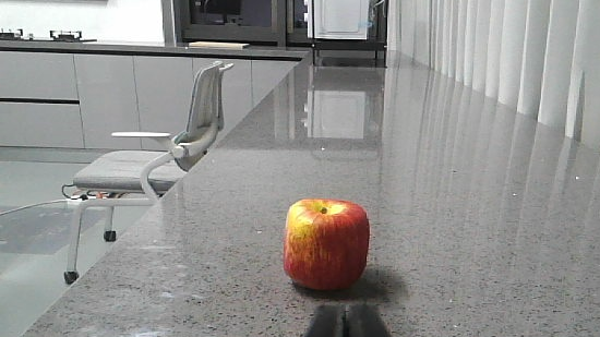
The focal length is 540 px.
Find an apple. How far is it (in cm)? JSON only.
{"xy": [325, 238], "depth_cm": 39.6}
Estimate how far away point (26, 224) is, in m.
2.824
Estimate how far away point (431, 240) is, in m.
0.535
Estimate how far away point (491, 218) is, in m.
0.602
